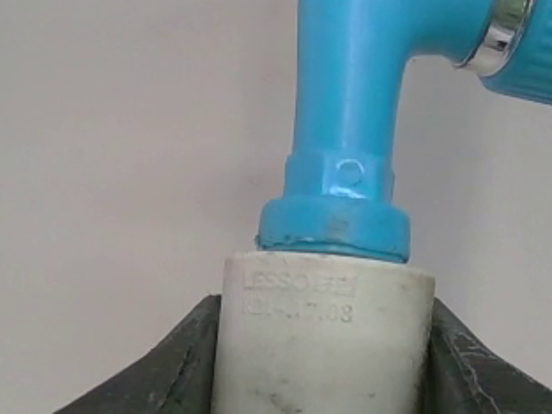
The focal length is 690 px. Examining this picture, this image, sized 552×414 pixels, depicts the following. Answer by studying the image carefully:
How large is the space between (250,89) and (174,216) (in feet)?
0.35

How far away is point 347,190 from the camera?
116mm

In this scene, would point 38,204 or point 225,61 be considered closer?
point 225,61

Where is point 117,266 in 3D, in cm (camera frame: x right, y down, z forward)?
(-11.7, 4.4, 52.2)

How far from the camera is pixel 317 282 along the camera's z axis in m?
0.11

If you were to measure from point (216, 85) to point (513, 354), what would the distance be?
0.928 feet

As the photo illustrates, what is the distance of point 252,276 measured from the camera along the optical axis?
0.374ft

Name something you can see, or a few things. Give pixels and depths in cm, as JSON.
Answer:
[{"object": "faucet", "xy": [354, 69], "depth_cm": 12.1}]

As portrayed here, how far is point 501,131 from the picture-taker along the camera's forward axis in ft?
1.24

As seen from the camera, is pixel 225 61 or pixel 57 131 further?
pixel 57 131

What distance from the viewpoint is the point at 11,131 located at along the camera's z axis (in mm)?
636

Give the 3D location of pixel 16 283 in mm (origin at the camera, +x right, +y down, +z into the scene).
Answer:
(-213, 64, 584)

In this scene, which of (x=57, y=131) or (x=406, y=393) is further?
(x=57, y=131)

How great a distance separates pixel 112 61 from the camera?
1.898 feet

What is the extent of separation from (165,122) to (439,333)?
0.43 m

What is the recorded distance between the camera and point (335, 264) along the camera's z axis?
0.357 ft

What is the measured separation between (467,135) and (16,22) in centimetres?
47.1

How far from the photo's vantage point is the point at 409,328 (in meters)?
0.11
